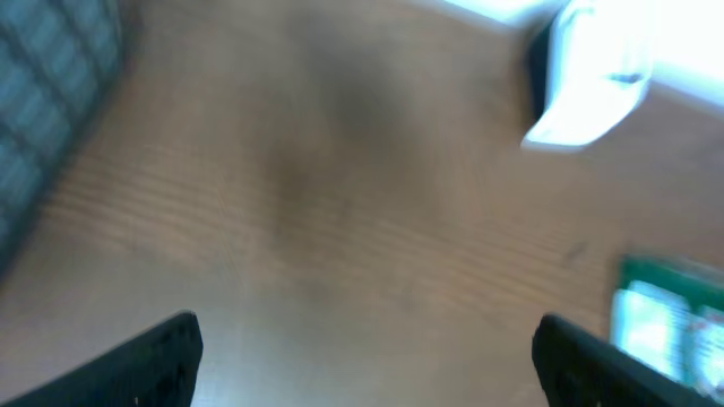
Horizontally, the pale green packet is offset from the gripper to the right.
